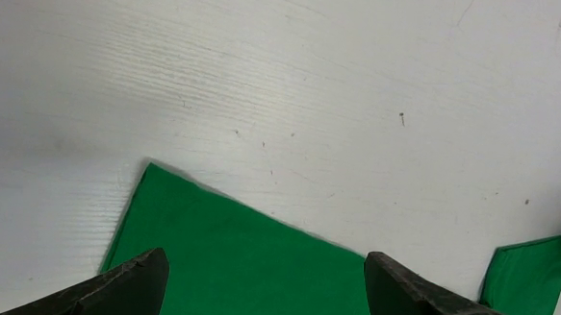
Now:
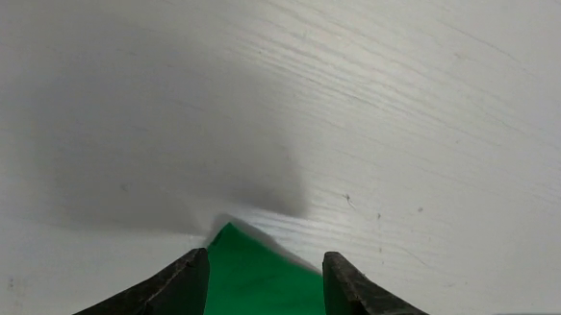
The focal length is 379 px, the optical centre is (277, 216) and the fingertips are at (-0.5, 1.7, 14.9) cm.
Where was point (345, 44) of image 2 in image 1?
[206, 14]
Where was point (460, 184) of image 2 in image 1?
[315, 112]
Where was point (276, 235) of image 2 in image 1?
[191, 169]
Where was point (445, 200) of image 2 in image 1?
[308, 125]
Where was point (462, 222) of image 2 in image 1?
[325, 141]
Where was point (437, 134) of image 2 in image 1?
[289, 75]
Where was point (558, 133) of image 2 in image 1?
[371, 66]
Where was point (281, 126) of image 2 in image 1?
[173, 80]
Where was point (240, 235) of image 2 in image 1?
[161, 173]
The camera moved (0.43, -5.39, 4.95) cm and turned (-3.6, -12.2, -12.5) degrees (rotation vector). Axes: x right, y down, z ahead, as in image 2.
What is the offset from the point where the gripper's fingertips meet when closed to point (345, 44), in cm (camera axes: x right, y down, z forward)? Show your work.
In image 1: (206, 14)
Lens distortion: small
Without the rotation = (206, 14) rotated by (3.6, 12.2, 12.5) degrees = (335, -19)
Parallax in y = -19 - 44 = -63 px
Pixels from centre = -19 - 216 = -235 px
Depth = (focal length × move down - pixels from centre × move ahead) / parallax = (379 × (-5.39) - (-235) × 4.95) / (-63) = (-2042.81 - (-1163.25)) / (-63) = -879.56 / (-63) = 14.0 cm
Right of the camera = (x - centre x) × depth / focal length = (345 - 277) × 14.0 / 379 = 2.5 cm
Down from the camera = (y - centre y) × depth / focal length = (44 - 216) × 14.0 / 379 = -6.4 cm
From the fingertips = (right, down, depth) - fingertips = (2.5, -6.4, 14.0) - (-0.5, 1.7, 14.9) = (3.0, -8.1, -0.9) cm
Would closing now pinch that exact spot? no
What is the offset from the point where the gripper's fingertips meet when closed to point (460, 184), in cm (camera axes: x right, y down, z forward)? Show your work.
In image 1: (315, 112)
Lens distortion: small
Without the rotation = (315, 112) rotated by (3.6, 12.2, 12.5) degrees = (427, 101)
Parallax in y = 101 - 184 = -83 px
Pixels from centre = 101 - 216 = -115 px
Depth = (focal length × move down - pixels from centre × move ahead) / parallax = (379 × (-5.39) - (-115) × 4.95) / (-83) = (-2042.81 - (-569.25)) / (-83) = -1473.56 / (-83) = 17.8 cm
Right of the camera = (x - centre x) × depth / focal length = (460 - 277) × 17.8 / 379 = 8.6 cm
Down from the camera = (y - centre y) × depth / focal length = (184 - 216) × 17.8 / 379 = -1.5 cm
From the fingertips = (right, down, depth) - fingertips = (8.6, -1.5, 17.8) - (-0.5, 1.7, 14.9) = (9.1, -3.2, 2.9) cm
Would closing now pinch that exact spot? no
